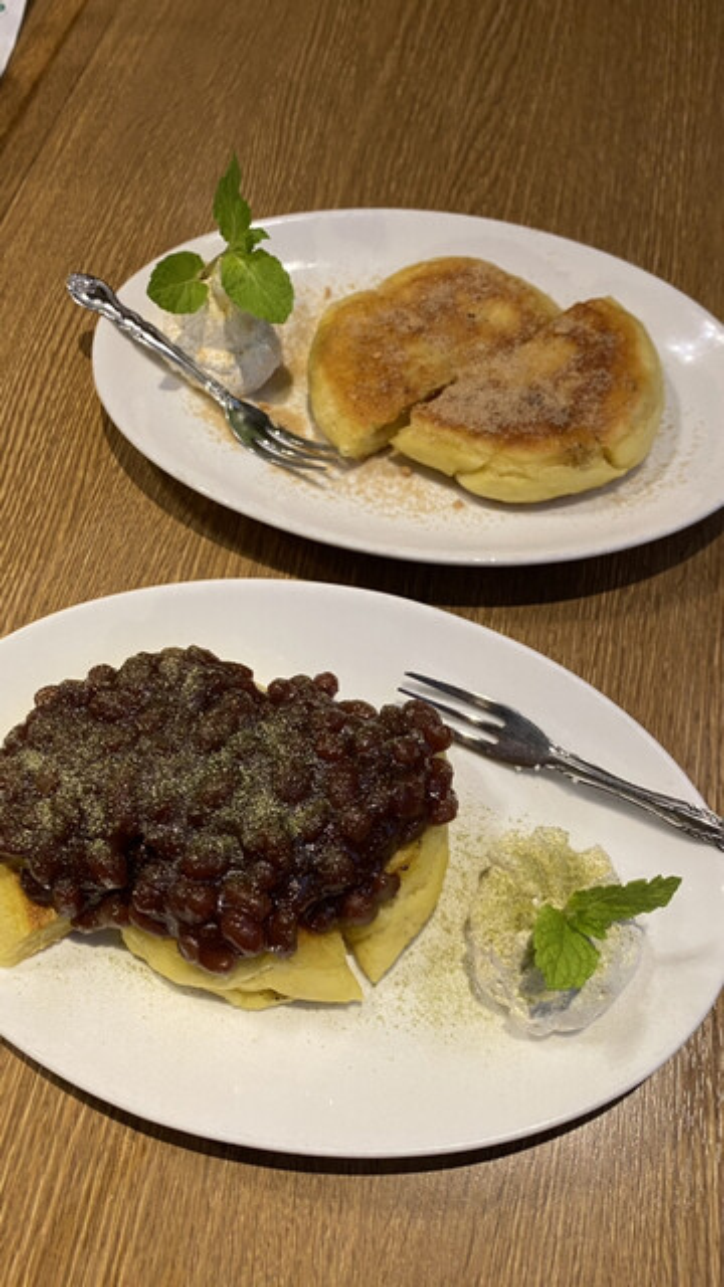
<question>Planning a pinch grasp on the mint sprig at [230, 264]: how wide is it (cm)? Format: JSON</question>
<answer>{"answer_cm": 4.9}</answer>
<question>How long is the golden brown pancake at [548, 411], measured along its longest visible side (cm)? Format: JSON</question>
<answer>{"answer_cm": 9.8}</answer>
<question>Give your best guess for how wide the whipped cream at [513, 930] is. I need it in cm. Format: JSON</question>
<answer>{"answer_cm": 6.1}</answer>
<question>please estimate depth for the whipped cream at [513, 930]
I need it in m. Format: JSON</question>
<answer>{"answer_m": 0.530}</answer>
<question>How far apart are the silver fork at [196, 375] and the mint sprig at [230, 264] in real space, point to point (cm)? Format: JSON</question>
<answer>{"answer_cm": 4.4}</answer>
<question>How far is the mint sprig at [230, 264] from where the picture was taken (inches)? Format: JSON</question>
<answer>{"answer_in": 26.0}</answer>
